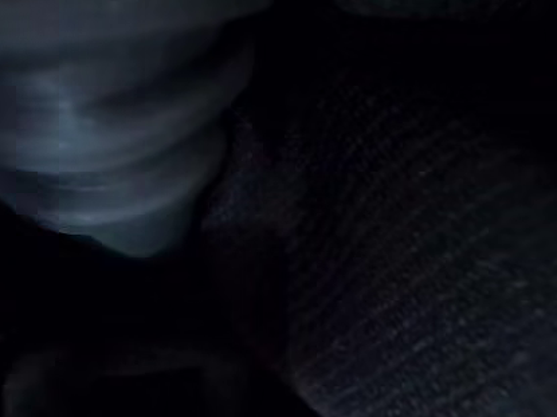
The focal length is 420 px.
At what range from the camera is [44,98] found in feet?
0.185

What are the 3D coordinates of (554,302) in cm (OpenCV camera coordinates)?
(4.0, 1.3, 5.8)

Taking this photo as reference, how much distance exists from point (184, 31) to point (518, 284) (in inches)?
2.29

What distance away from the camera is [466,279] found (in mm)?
62

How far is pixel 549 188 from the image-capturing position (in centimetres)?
6.1

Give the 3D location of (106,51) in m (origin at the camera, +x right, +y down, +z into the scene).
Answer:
(-0.021, -0.019, 0.055)

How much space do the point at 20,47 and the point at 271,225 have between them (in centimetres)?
3.8

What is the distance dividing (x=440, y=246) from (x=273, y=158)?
2.9 cm

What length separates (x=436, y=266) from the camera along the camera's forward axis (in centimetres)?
6.3

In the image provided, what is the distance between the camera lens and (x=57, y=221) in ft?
0.203

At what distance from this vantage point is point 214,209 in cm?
7.0

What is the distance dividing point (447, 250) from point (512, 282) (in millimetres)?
10

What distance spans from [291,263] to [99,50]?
3.8 centimetres

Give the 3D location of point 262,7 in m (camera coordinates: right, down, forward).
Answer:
(-0.002, -0.027, 0.061)

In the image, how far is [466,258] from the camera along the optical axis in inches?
2.46

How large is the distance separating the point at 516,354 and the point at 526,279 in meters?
0.011

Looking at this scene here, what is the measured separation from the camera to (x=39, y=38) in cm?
5.2

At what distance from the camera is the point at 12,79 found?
2.18 inches
